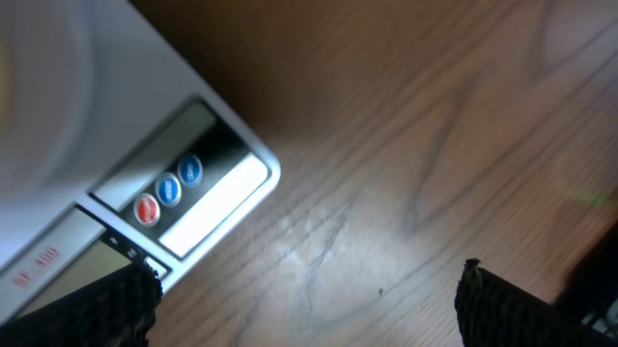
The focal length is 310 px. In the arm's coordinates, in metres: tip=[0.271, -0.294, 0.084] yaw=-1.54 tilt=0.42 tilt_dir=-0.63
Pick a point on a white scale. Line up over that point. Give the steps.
White scale: pixel (87, 115)
Where the gripper would land: (268, 210)
Error right in the picture ≈ -0.081 m
Error up in the picture ≈ 0.053 m
Picture right, in the arm's axes = (cos(yaw), sin(yaw)) = (cos(-1.54), sin(-1.54)) = (0.031, -1.000)
Picture up, in the arm's axes = (-sin(yaw), cos(yaw)) = (1.000, 0.031)
Move = error right * picture right + error up * picture up = -0.081 * (0.031, -1.000) + 0.053 * (1.000, 0.031) = (0.050, 0.083) m
New position = tip + move = (0.271, -0.294) + (0.050, 0.083) = (0.321, -0.211) m
Length of the move = sqrt(0.050^2 + 0.083^2) = 0.097 m
Lined up already (within 0.02 m)? 0.097 >= 0.02, so no
